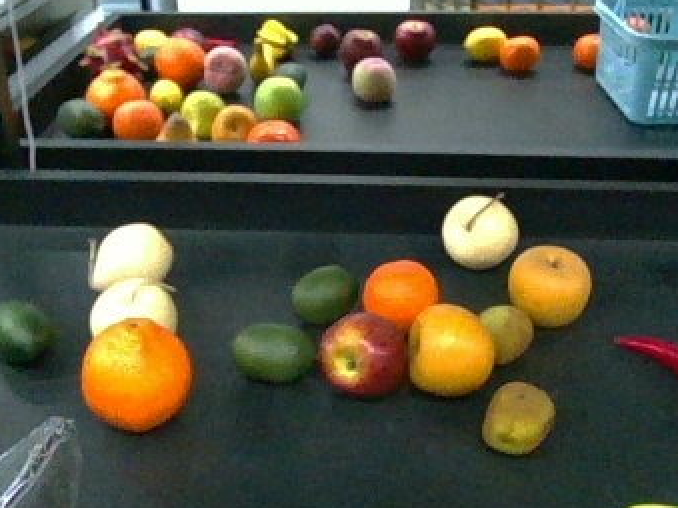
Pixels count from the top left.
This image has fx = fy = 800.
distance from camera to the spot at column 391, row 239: 1023 mm.
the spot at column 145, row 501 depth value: 643 mm.
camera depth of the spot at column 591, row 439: 709 mm.
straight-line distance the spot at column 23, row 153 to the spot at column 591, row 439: 814 mm.
